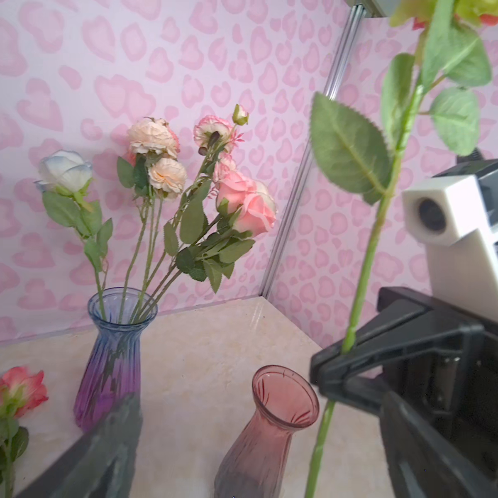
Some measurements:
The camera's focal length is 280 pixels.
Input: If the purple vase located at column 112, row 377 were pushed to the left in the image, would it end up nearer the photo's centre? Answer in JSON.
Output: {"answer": "no"}
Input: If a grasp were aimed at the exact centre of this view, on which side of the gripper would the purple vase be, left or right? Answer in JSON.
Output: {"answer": "left"}
